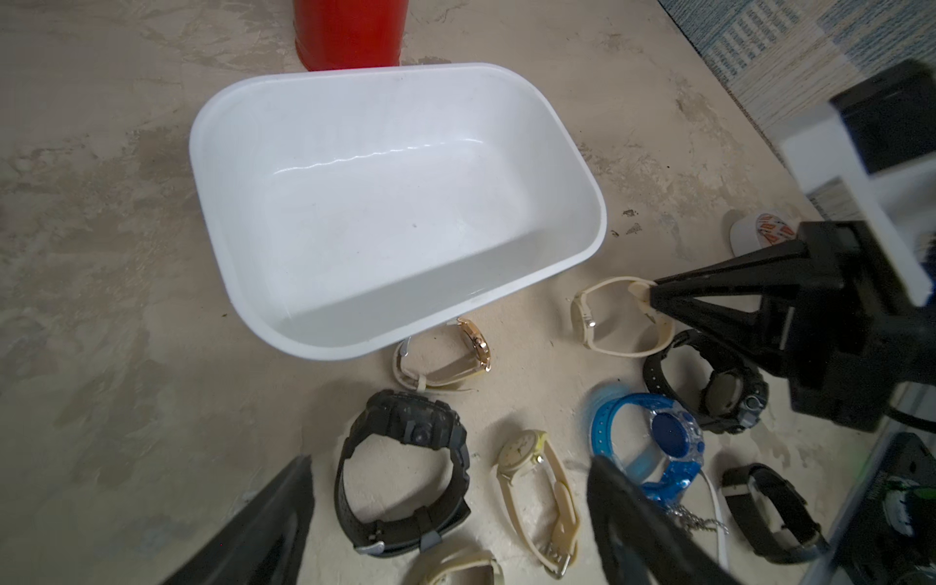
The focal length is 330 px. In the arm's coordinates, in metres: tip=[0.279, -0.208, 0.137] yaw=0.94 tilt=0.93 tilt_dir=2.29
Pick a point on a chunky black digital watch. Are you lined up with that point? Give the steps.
Chunky black digital watch: pixel (410, 425)
Spot straight below the gripper: (396, 456)
Error right in the picture ≈ -0.001 m
Error up in the picture ≈ 0.014 m
Picture right, in the arm's axes = (cos(yaw), sin(yaw)) = (cos(0.94), sin(0.94)) = (0.590, 0.808)
Picture up, in the arm's axes = (-sin(yaw), cos(yaw)) = (-0.808, 0.590)
Move = error right · picture right + error up · picture up = -0.001 · (0.590, 0.808) + 0.014 · (-0.808, 0.590) = (-0.012, 0.007) m
Goal = tip + move = (0.279, -0.208) + (-0.012, 0.007) = (0.267, -0.201) m
Length of the move = √((-0.012)² + 0.007²) = 0.014 m
Lined up (within 0.02 m)? 0.014 < 0.02, so yes
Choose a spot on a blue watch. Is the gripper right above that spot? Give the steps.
Blue watch: pixel (668, 435)
Spot straight below the gripper: (396, 456)
Error right in the picture ≈ 0.196 m
Error up in the picture ≈ 0.012 m
Picture right, in the arm's axes = (cos(yaw), sin(yaw)) = (cos(0.94), sin(0.94)) = (0.590, 0.808)
Picture up, in the arm's axes = (-sin(yaw), cos(yaw)) = (-0.808, 0.590)
Move = error right · picture right + error up · picture up = 0.196 · (0.590, 0.808) + 0.012 · (-0.808, 0.590) = (0.106, 0.165) m
Goal = tip + move = (0.279, -0.208) + (0.106, 0.165) = (0.385, -0.043) m
Length of the move = √(0.106² + 0.165²) = 0.196 m
Lined up (within 0.02 m)? 0.196 ≥ 0.02, so no
